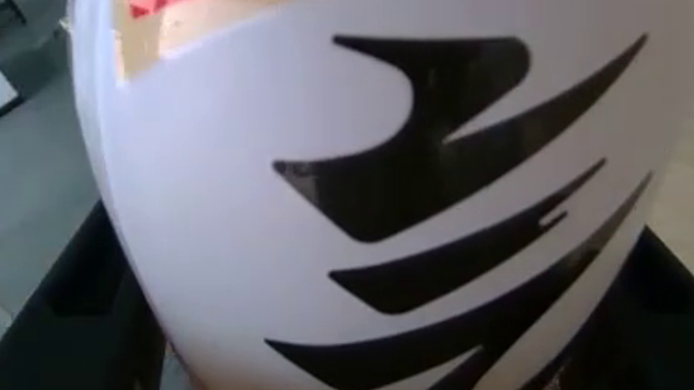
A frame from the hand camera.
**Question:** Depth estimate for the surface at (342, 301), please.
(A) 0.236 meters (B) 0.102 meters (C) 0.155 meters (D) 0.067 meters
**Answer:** D

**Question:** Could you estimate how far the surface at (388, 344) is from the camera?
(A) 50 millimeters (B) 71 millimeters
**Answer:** B

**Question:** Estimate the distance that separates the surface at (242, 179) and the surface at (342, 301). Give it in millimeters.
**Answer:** 18 millimeters.

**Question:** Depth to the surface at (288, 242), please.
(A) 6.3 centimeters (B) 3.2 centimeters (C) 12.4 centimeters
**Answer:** A

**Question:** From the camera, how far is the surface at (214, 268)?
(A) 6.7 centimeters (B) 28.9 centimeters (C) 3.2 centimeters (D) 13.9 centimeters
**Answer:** A

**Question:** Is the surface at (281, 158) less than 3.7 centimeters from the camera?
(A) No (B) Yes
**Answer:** A

